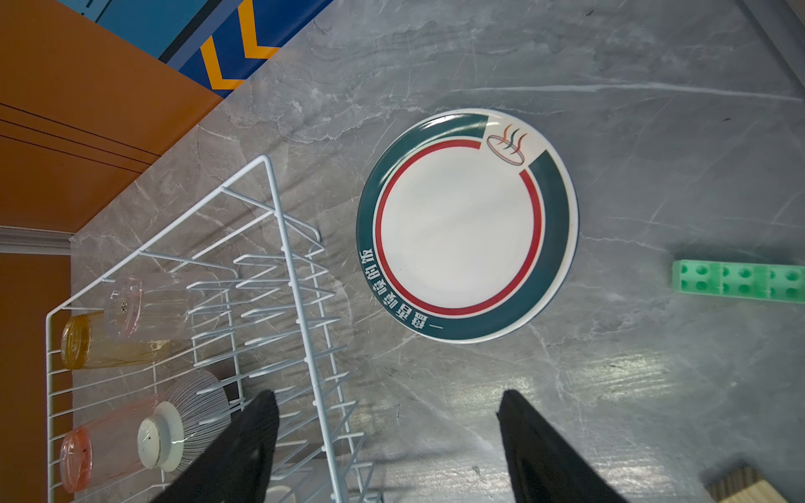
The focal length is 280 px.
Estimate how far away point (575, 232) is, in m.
0.193
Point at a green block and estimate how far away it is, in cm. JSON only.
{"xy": [697, 271], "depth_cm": 18.7}
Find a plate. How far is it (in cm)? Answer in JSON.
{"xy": [468, 208], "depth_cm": 24.6}
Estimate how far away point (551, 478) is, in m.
0.067
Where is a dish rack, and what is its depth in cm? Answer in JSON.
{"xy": [266, 301], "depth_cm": 36.9}
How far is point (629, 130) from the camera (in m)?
0.215
